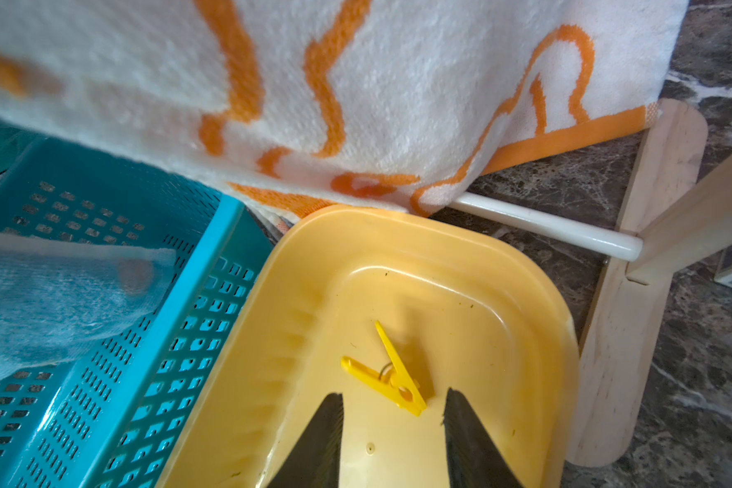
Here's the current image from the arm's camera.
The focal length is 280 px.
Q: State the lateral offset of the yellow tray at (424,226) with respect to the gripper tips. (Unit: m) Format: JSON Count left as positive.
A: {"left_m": -0.018}
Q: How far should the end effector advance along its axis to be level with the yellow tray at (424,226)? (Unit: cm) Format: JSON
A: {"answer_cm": 7.5}
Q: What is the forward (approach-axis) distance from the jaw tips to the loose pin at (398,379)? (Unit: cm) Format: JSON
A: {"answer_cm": 5.7}
